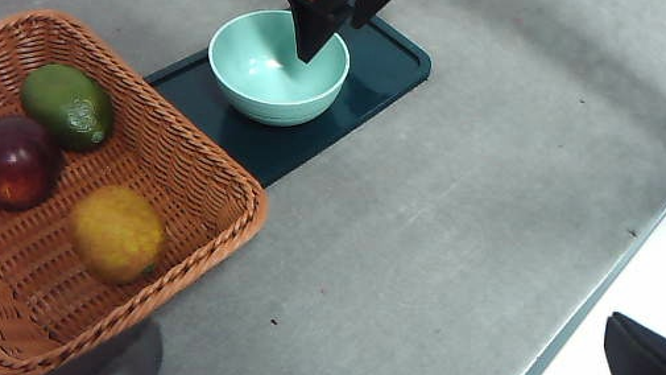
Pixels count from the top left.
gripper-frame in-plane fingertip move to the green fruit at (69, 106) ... 0.239 metres left, 0.030 metres down
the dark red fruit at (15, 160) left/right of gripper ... left
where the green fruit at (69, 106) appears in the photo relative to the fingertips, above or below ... above
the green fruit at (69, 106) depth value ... 0.452 metres
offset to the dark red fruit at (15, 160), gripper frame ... 0.257 metres left, 0.057 metres down, 0.291 metres forward
